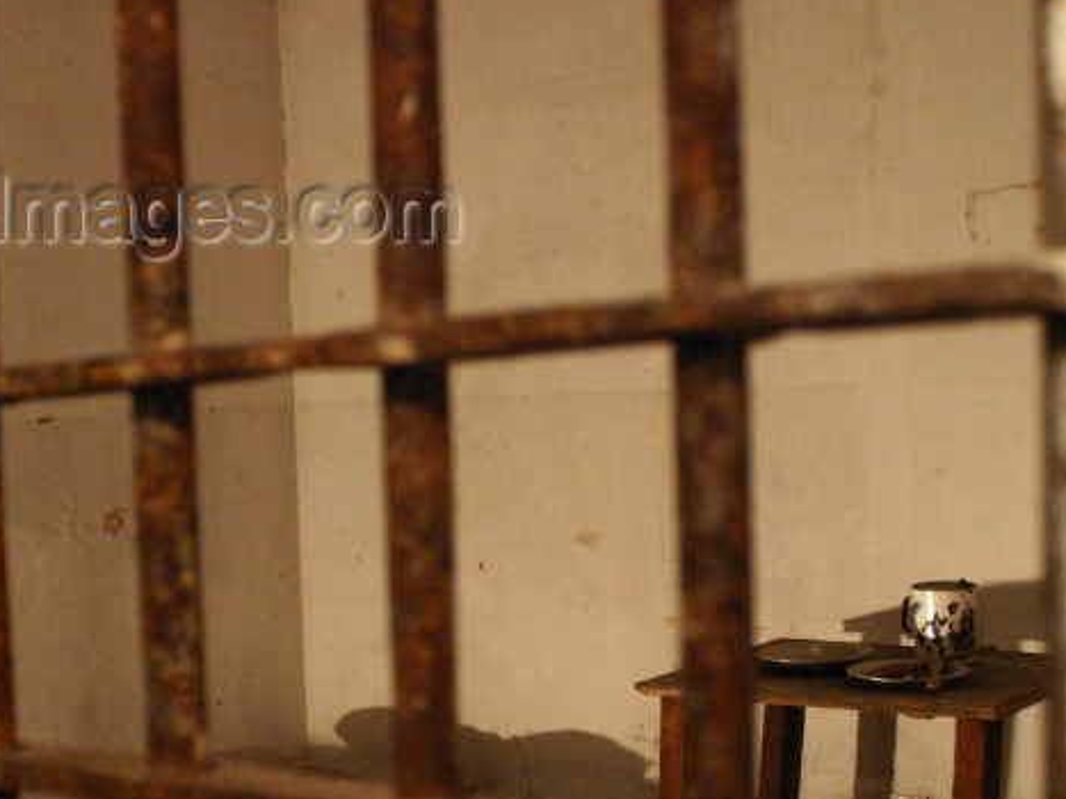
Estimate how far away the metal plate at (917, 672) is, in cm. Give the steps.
Endpoints: (846, 672), (973, 672)
Physical span ~ 18.5 cm
Span in the image = 973 - 846 = 127 px
Focal length ~ 1230 px
Depth = focal length * physical span / span in the image = 1230 * 18.5 / 127 = 179.2 cm
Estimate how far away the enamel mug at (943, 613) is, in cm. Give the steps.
Endpoints: (948, 579), (948, 656)
Physical span ~ 11.4 cm
Span in the image = 656 - 579 = 77 px
Depth = focal length * physical span / span in the image = 1230 * 11.4 / 77 = 182.1 cm
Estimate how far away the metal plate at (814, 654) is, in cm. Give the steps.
Endpoints: (754, 656), (875, 651)
Physical span ~ 19.5 cm
Span in the image = sqrt((875 - 754)**2 + (656 - 651)**2) = 121 px
Depth = focal length * physical span / span in the image = 1230 * 19.5 / 121 = 198.2 cm
